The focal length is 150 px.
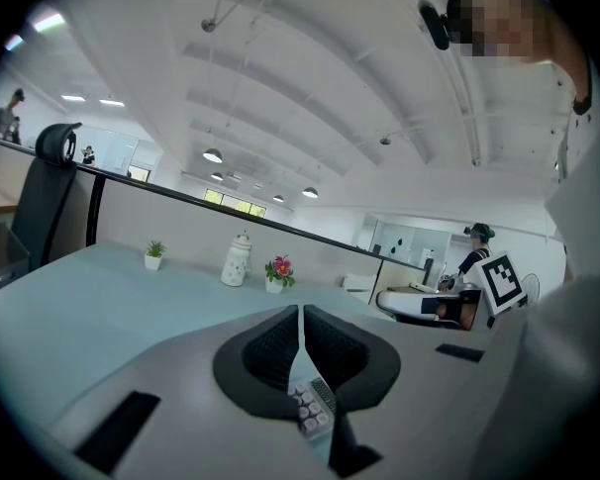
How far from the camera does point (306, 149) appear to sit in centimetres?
388.7

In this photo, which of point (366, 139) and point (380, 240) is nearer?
point (366, 139)

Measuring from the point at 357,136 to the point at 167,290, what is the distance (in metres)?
4.163

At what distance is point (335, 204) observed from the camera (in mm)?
5056

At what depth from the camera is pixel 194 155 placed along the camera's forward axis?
4130mm

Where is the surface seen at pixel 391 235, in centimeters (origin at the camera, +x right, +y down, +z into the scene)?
(323.0, -14.7, 482.7)

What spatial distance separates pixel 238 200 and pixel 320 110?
13.175 feet

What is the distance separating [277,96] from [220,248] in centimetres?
342.7

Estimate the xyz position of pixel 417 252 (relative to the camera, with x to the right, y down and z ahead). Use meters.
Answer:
(3.710, 0.448, 4.065)

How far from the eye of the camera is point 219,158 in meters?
2.961

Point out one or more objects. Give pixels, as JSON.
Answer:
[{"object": "calculator", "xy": [312, 406]}]

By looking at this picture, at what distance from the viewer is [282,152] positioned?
424.7cm

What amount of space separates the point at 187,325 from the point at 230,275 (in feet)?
0.754

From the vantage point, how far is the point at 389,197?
3653 mm

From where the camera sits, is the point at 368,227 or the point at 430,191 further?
the point at 368,227

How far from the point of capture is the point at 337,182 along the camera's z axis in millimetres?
5142

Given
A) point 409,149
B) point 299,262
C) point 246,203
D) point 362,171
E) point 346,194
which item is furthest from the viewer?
point 246,203

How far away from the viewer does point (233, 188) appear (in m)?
5.044
